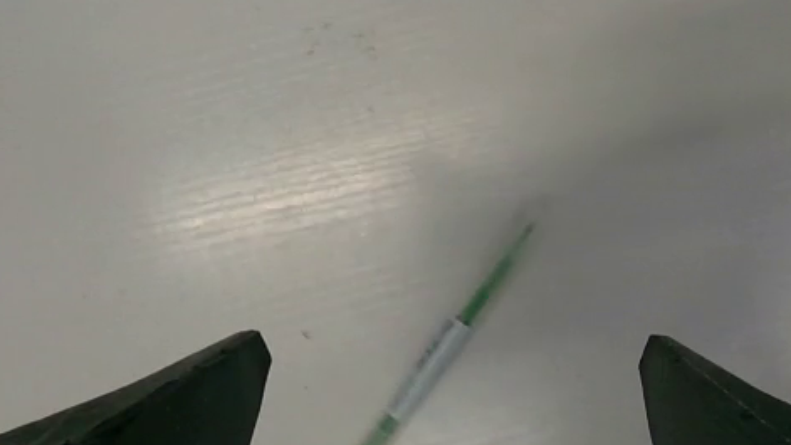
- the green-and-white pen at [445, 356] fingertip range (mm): 112
